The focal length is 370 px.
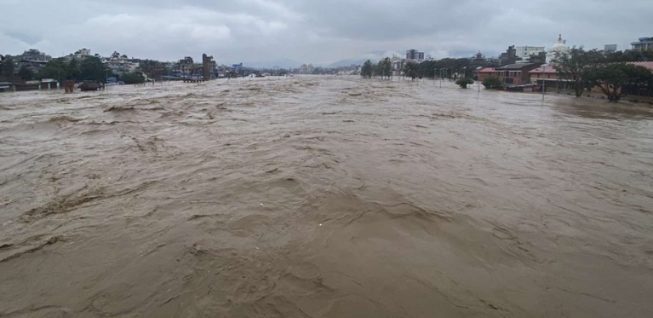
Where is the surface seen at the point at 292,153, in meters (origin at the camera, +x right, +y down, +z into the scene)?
(-0.83, -0.14, 9.00)

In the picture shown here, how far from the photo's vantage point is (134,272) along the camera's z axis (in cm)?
358

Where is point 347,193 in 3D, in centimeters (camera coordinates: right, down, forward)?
(33, 54, 595)

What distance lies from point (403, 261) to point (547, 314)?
1.29 metres

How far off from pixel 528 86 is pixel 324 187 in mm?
49968

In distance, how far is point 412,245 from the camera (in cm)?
432

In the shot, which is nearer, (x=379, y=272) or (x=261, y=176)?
(x=379, y=272)

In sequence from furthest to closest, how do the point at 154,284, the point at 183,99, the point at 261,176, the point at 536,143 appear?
the point at 183,99
the point at 536,143
the point at 261,176
the point at 154,284

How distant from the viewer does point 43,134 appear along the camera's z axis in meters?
12.3

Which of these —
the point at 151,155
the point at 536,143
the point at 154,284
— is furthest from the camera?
the point at 536,143

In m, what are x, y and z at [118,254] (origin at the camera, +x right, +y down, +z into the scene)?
(-2.21, 1.01, 3.93)

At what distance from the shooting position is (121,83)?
222 feet

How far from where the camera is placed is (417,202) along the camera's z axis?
566 cm

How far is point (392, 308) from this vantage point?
123 inches

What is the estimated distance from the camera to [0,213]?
5.09m

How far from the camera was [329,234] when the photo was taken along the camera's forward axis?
4493 millimetres

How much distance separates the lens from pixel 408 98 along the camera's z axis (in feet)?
99.3

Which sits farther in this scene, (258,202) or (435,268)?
(258,202)

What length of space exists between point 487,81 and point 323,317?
173ft

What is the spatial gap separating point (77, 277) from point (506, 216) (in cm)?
512

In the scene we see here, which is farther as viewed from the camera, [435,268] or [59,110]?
[59,110]

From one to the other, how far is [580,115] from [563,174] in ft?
53.4

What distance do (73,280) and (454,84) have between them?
65.2m
